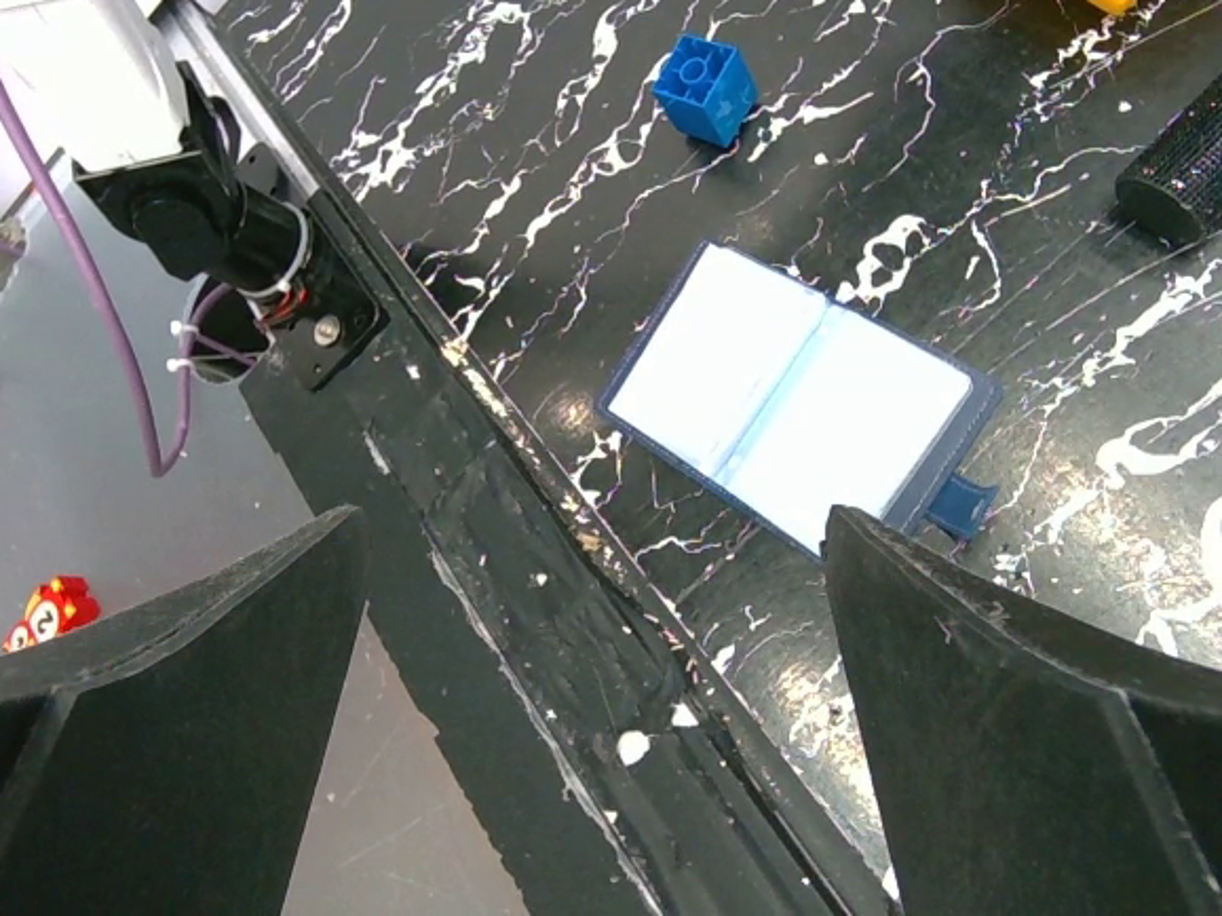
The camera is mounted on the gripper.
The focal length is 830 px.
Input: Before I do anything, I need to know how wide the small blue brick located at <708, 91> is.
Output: 4.6 cm
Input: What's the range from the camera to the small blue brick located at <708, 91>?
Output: 39.4 cm
